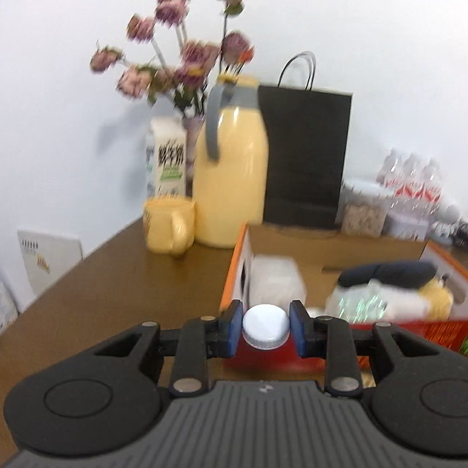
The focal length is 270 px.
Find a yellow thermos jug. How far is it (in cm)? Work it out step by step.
Location: (229, 179)
Edge pixels: (195, 156), (268, 162)
Span in pixels = sqrt((268 - 195)**2 + (162 - 156)**2) = 73 px
Real span ~ 13.2 cm
Depth = focal length * real span / span in pixels = 270 * 13.2 / 73 = 48.8 cm
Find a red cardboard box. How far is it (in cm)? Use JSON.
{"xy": [443, 333], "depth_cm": 21.5}
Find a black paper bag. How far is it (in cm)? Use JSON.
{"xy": [305, 155], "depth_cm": 57.0}
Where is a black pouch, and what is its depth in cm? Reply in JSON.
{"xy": [387, 274], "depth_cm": 31.6}
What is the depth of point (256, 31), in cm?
55.2
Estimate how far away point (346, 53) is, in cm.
56.3
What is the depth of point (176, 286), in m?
0.353
